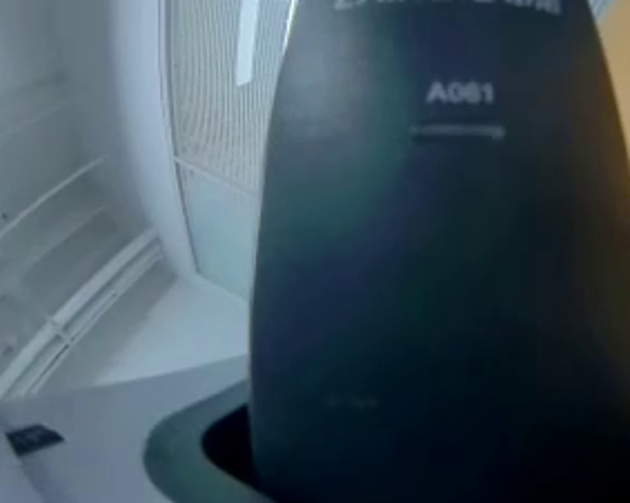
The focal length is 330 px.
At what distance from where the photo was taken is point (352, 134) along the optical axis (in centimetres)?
8.2

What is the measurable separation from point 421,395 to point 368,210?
0.146ft

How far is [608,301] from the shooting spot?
2.37 inches

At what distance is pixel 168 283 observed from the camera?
288.2cm

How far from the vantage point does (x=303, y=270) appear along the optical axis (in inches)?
3.34

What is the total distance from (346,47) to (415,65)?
2.2 cm

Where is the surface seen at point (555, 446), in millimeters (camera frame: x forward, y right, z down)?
(63, 51, 50)

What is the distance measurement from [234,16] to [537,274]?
1.497 meters

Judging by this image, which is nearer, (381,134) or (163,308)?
(381,134)

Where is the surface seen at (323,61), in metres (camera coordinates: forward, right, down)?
(0.088, 0.000, -0.053)

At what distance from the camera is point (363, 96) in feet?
0.268

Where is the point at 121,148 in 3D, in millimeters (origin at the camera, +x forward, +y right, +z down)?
(2200, -1321, -620)

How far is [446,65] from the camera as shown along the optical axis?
0.073 m

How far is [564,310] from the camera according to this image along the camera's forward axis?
2.49 inches

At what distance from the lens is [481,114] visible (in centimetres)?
7.0

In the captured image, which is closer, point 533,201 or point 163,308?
point 533,201

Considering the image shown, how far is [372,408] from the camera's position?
0.077 meters

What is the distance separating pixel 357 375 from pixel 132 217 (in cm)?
298.7

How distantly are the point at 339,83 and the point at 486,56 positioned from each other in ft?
0.135

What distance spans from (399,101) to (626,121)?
0.487 meters

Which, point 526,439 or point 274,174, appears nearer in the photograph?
point 526,439
